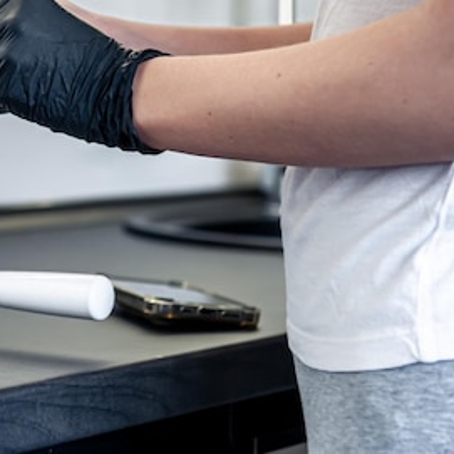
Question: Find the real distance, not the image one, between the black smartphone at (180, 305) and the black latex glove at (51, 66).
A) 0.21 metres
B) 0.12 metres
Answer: A

